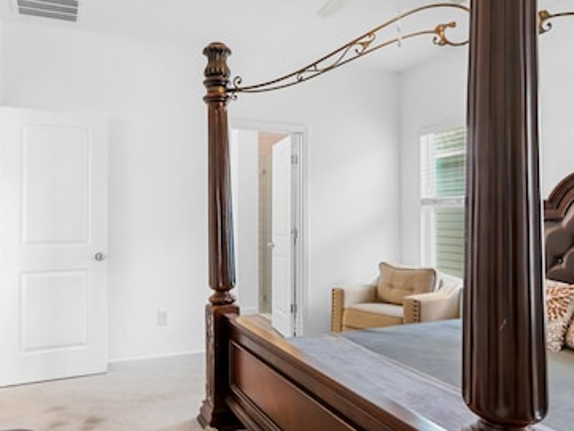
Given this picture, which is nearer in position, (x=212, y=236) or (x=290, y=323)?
(x=212, y=236)

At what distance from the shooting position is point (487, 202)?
0.98 m

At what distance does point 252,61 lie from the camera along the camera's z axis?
14.5 feet

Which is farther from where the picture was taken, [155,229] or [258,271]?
[258,271]

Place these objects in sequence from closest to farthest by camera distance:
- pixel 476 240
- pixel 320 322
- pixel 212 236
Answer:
pixel 476 240
pixel 212 236
pixel 320 322

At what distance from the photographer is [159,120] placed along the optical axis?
4085 millimetres

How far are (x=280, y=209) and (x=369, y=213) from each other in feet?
2.99

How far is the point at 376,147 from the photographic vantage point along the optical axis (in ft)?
16.5

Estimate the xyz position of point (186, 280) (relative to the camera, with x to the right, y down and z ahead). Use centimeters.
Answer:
(-86, 56, 420)

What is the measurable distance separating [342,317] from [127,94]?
8.54ft

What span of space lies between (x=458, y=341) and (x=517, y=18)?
194 centimetres

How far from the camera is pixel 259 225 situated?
20.3 feet

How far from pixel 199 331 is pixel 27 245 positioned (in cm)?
155

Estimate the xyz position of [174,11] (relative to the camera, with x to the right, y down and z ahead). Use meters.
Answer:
(-0.82, -1.47, 3.51)

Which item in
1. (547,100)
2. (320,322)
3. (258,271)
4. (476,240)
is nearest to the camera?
(476,240)

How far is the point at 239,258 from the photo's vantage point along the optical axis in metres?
5.90

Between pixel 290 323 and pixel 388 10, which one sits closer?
pixel 388 10

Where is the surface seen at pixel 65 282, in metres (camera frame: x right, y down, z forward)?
(-1.66, 0.50, 3.64)

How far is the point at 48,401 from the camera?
3.18 meters

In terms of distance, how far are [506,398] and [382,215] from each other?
4.13 metres

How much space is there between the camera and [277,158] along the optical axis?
526 cm

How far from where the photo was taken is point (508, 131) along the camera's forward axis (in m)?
0.96

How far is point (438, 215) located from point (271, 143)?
2.42 metres
